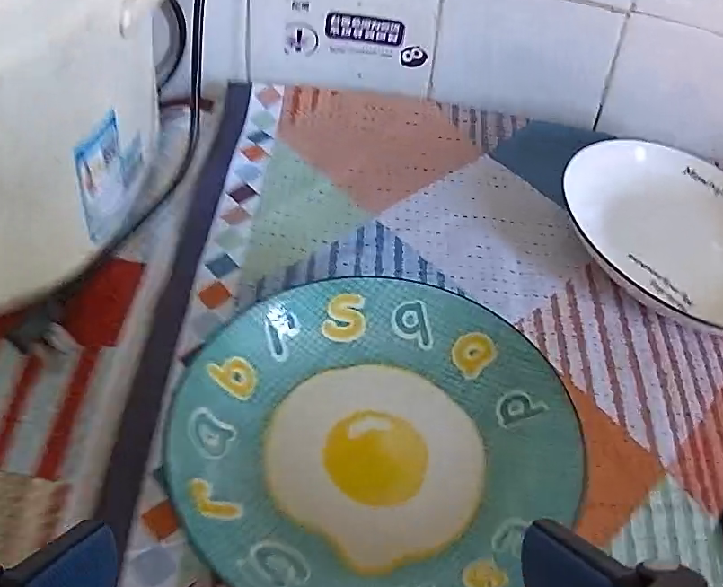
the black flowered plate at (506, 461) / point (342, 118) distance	Not in view.
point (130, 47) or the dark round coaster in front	Not in view.
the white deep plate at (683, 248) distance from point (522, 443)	23.5 centimeters.
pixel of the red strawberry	Not in view.
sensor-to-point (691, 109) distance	53.2 centimeters.
